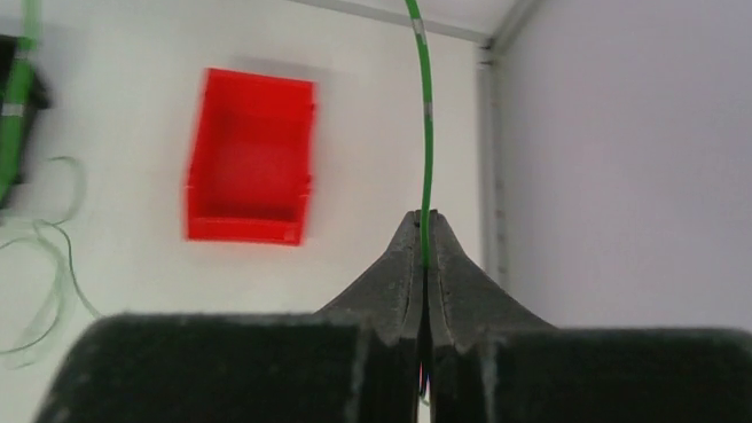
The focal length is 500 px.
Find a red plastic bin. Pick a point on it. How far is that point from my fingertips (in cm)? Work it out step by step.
Where the fingertips would meet: at (425, 220), depth ~ 14.9 cm
Red plastic bin: at (249, 175), depth ~ 57.1 cm
Ahead = object depth - fingertip depth = 57.1 - 14.9 = 42.2 cm
Right of the fingertips ~ -20.8 cm
Down from the fingertips ~ -0.3 cm
Straight-line distance = sqrt(ahead**2 + right**2 + down**2) = sqrt(42.2**2 + (-20.8)**2 + (-0.3)**2) = 47.0 cm
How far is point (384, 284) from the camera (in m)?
0.089
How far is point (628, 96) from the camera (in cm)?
50.8
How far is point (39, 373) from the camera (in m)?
0.442
